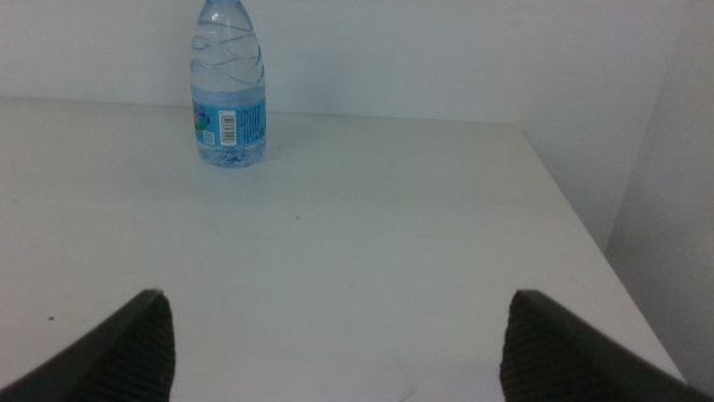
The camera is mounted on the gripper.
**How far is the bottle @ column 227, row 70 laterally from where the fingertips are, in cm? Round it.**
left: 8 cm

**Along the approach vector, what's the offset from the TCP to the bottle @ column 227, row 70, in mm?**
383 mm

